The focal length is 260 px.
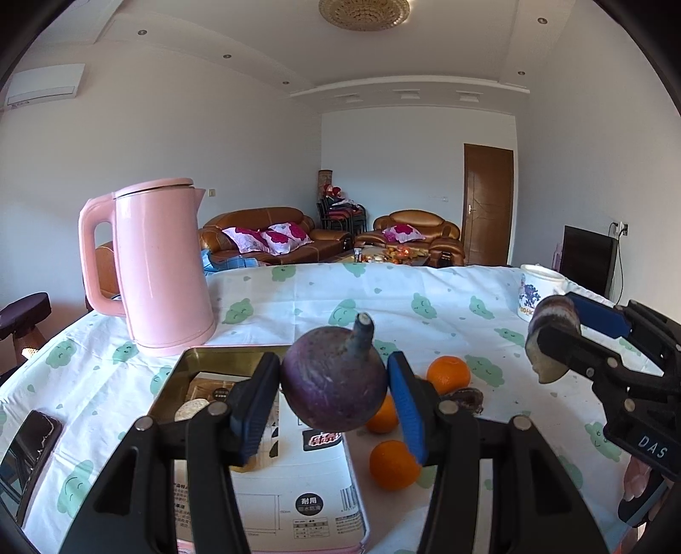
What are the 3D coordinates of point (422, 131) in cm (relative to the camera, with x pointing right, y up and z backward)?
(148.7, 267.2, -357.1)

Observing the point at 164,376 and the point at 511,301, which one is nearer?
the point at 164,376

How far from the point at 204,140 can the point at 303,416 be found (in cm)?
308.9

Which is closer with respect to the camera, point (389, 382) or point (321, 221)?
point (389, 382)

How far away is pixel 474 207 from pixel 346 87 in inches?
108.57

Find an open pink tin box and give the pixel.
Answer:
[264, 426]

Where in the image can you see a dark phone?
(30,443)

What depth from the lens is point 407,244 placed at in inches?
123.24

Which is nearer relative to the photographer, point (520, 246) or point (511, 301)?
point (511, 301)

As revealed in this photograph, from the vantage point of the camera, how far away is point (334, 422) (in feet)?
0.32

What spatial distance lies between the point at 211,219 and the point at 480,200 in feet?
12.87

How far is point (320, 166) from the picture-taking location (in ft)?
14.68

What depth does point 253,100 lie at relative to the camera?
105.94 inches

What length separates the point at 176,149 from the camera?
78.45 inches

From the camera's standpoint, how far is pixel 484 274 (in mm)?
487

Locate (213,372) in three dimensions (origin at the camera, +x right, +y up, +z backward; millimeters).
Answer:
(-131, -88, -254)

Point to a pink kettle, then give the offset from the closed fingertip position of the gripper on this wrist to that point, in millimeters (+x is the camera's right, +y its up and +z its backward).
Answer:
[164,272], offset (-213, 58, -149)

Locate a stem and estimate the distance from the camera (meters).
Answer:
[361, 338], 0.099 meters

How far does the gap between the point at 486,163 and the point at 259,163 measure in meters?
3.50

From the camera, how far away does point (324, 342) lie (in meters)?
0.11

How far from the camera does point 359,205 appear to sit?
13.999 ft
